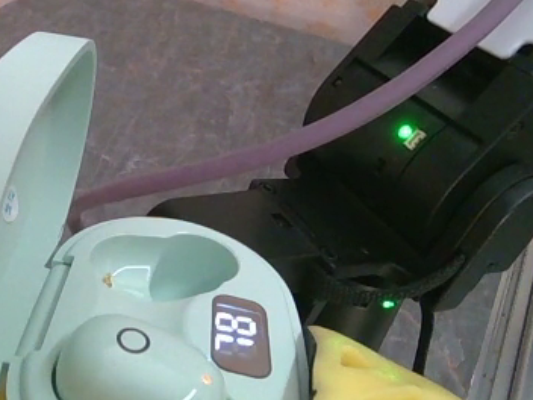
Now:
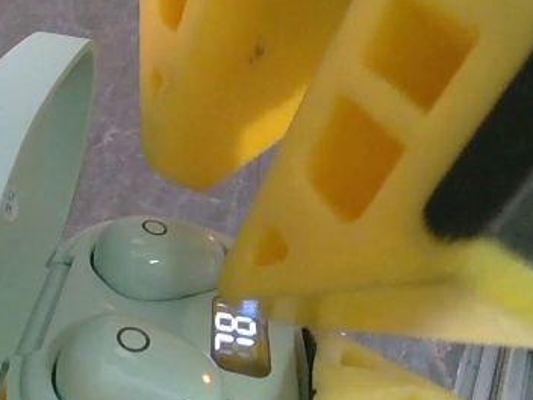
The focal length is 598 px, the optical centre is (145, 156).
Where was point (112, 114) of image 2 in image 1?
[135, 143]
